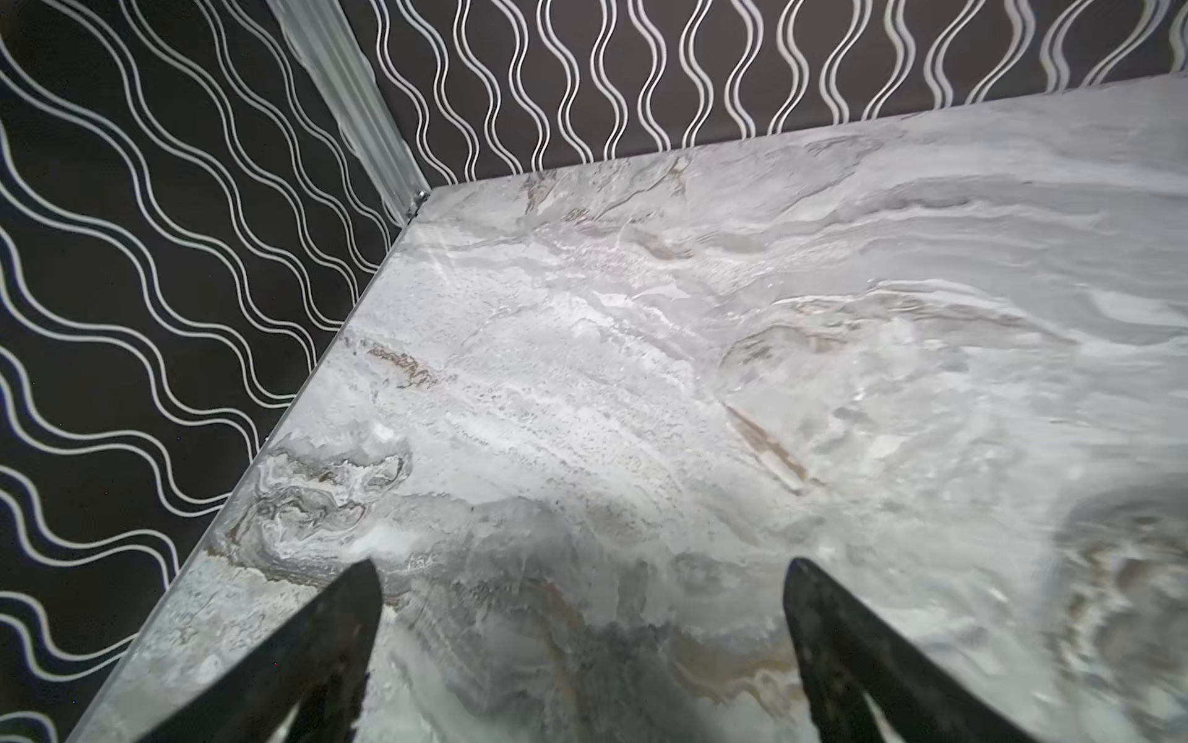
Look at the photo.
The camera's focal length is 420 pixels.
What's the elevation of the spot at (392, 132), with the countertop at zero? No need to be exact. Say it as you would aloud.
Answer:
Five centimetres
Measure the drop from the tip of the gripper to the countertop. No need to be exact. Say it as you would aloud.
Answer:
Eight centimetres
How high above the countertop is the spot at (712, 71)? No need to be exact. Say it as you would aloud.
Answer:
Four centimetres
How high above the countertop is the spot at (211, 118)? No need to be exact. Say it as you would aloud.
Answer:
Thirteen centimetres
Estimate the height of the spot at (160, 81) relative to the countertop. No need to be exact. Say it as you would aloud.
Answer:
Fifteen centimetres
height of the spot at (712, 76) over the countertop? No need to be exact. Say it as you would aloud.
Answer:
Four centimetres
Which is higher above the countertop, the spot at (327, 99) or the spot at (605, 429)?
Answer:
The spot at (327, 99)
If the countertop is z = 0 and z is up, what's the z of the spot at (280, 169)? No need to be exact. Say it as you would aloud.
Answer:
Eight centimetres
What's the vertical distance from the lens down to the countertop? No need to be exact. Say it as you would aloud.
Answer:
Eighteen centimetres
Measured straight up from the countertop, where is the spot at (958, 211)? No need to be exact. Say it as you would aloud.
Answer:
Zero centimetres
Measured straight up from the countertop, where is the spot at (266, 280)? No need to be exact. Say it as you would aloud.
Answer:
Three centimetres
